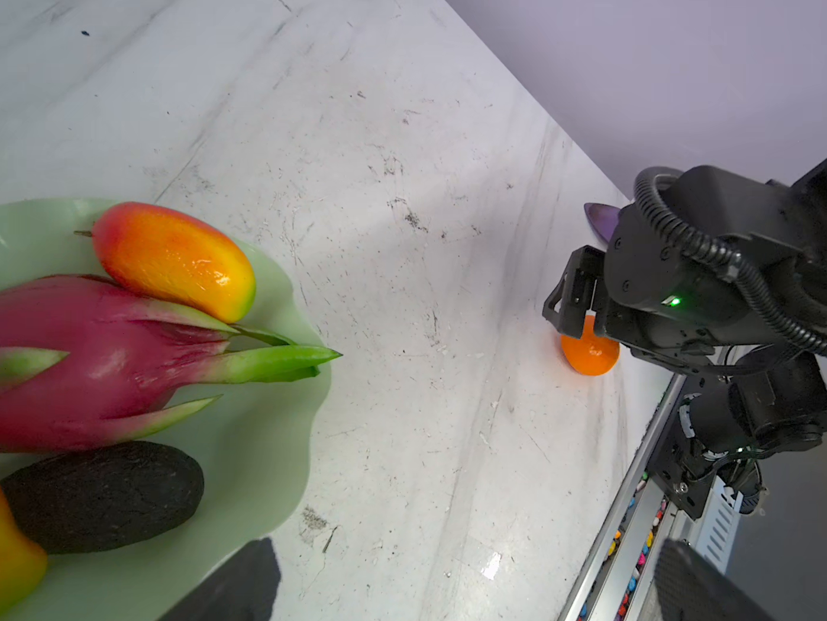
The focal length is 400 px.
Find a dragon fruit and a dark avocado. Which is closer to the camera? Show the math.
Dragon fruit: at (52, 366), depth ≈ 17.4 cm
Dark avocado: at (100, 499), depth ≈ 19.5 cm
Comparison: 17.4 < 19.5
Answer: dragon fruit
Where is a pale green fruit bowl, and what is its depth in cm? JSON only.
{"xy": [100, 596], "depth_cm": 18.6}
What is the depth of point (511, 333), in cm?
41.3
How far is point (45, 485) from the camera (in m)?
0.191
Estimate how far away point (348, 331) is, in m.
0.340
